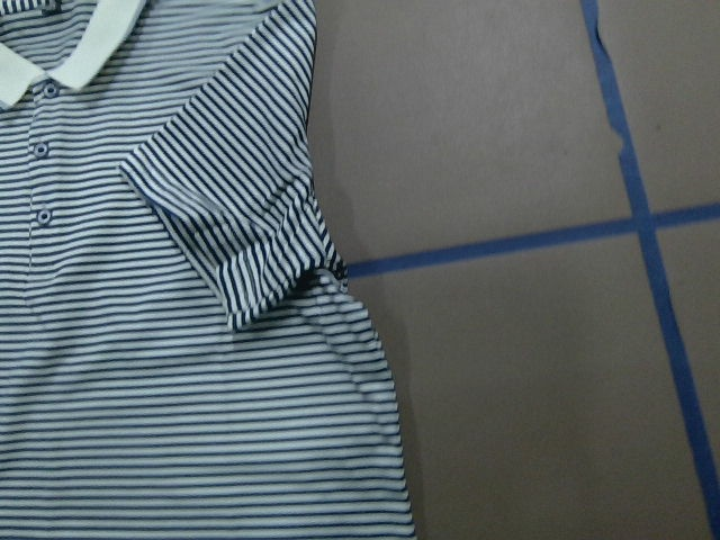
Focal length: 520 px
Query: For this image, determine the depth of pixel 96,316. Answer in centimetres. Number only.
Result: 35.2
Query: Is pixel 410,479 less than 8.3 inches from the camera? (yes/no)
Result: no
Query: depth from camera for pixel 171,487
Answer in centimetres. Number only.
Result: 32.2
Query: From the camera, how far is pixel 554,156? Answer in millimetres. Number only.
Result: 319
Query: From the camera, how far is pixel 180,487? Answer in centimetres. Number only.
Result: 32.1
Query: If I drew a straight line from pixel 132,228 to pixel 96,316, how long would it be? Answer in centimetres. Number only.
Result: 6.4
